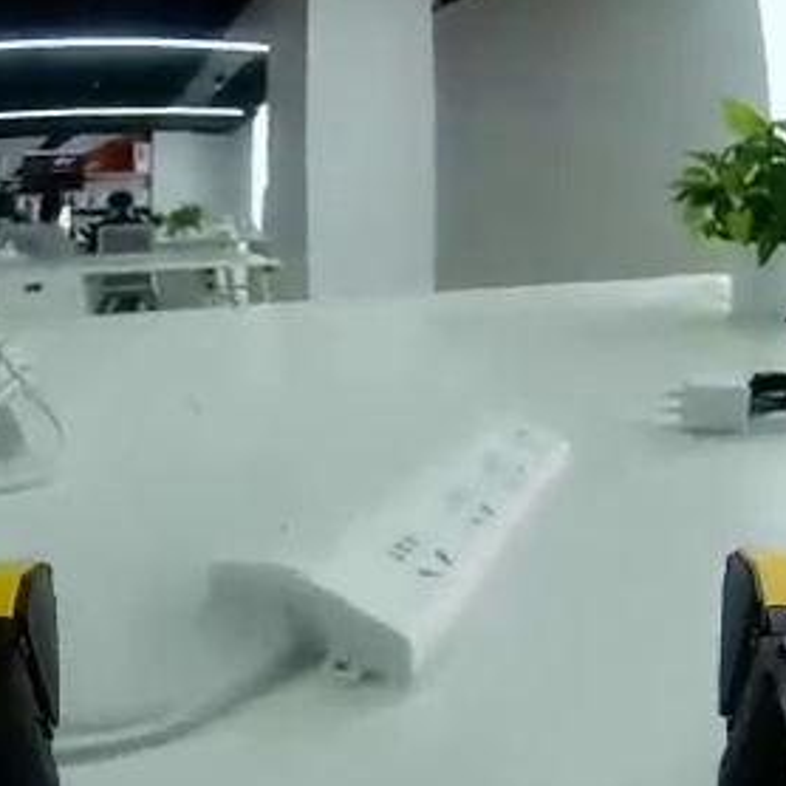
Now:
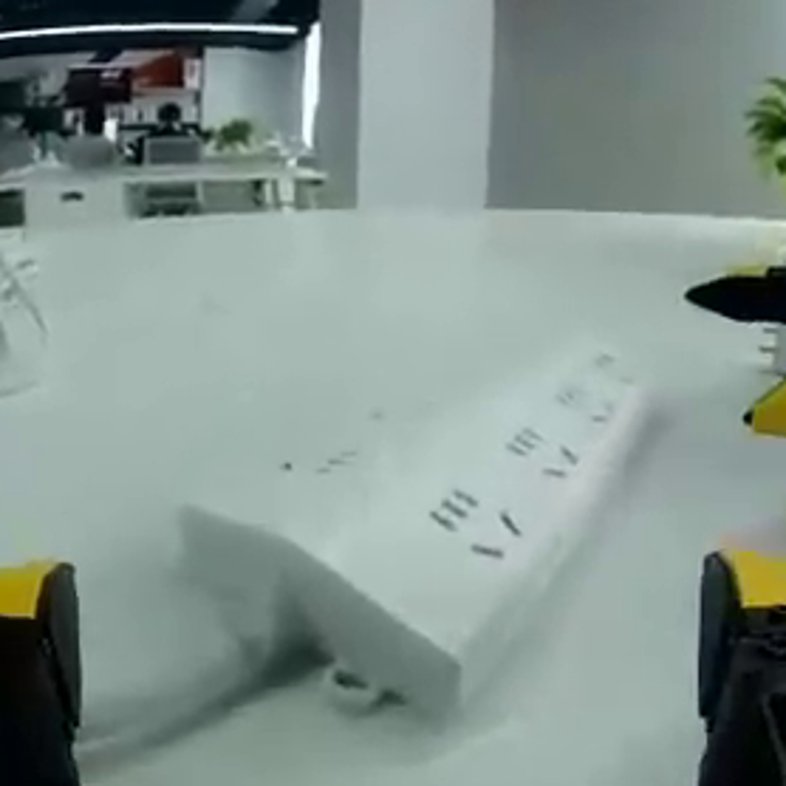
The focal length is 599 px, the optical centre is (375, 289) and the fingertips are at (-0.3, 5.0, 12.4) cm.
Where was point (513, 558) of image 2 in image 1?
[450, 577]
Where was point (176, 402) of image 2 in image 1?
[181, 486]
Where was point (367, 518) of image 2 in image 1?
[339, 557]
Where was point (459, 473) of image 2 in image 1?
[408, 521]
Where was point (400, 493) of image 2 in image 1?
[362, 539]
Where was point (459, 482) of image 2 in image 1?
[406, 528]
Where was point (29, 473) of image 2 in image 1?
[71, 547]
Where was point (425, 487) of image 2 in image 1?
[381, 534]
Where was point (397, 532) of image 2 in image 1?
[364, 563]
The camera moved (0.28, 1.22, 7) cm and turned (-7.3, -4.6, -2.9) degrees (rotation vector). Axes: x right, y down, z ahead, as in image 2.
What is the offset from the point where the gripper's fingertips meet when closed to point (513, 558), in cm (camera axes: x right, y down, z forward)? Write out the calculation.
Match in image 1: (450, 577)
Lens distortion: too large to triangulate
Depth by eye: about 13.9 cm
Right of the camera: about 3.5 cm
Down from the camera: about 6.8 cm
From the fingertips = (right, down, depth) - fingertips = (3.5, 6.8, 13.9) - (-0.3, 5.0, 12.4) = (3.8, 1.8, 1.5) cm
Would the fingertips close on that exact spot? maybe
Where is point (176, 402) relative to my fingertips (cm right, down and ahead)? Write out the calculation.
Match in image 1: (181, 486)
Lens distortion: too large to triangulate
Depth by eye: about 27.1 cm
Right of the camera: about -9.5 cm
Down from the camera: about 5.4 cm
From the fingertips = (right, down, depth) - fingertips = (-9.5, 5.4, 27.1) - (-0.3, 5.0, 12.4) = (-9.2, 0.4, 14.7) cm
Would the fingertips close on that exact spot? no
